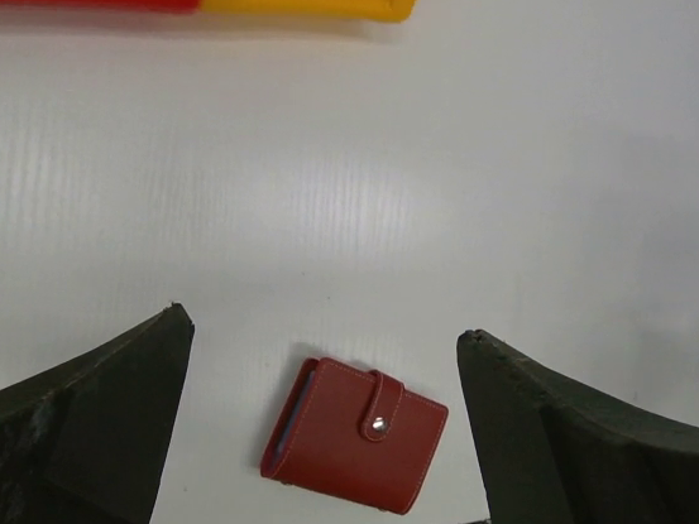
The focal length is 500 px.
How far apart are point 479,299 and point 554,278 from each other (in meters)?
0.078

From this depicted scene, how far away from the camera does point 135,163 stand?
0.824 feet

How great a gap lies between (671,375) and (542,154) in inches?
10.62

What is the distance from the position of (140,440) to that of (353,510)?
0.800ft

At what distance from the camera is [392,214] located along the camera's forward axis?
323 mm

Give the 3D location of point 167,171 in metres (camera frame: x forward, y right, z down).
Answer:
(0.258, -0.095, -0.048)

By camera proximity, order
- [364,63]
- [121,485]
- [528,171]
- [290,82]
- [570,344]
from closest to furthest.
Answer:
[121,485] → [290,82] → [364,63] → [528,171] → [570,344]

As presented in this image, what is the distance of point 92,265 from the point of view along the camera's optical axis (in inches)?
9.58

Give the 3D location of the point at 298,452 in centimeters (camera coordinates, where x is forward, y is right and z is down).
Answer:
(27.5, -2.9, 10.8)

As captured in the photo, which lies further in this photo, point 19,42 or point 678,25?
point 678,25

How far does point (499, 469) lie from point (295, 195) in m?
0.213

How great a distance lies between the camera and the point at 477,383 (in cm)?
12.5

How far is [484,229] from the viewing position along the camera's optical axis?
1.180 feet

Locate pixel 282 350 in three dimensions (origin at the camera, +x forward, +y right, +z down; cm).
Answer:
(29.1, -4.0, 5.2)

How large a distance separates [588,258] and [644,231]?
78mm

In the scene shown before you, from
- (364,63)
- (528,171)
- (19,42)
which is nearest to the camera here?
(19,42)

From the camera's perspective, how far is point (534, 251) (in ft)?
1.256

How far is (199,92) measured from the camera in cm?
26.4

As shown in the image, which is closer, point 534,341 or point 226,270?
point 226,270

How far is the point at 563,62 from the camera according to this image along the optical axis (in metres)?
0.390

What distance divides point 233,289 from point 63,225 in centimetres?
9.0

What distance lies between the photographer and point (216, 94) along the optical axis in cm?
26.9

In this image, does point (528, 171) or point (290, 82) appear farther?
point (528, 171)
